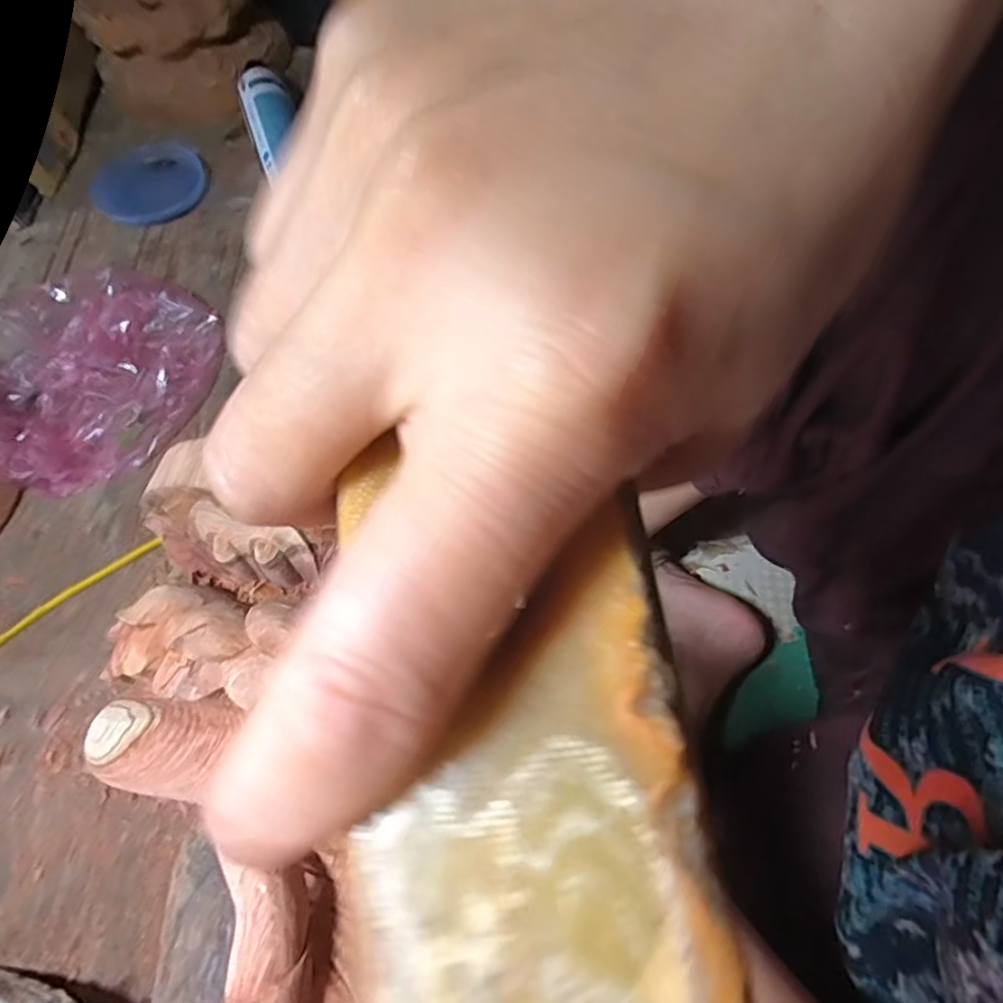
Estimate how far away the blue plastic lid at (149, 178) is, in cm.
75.3
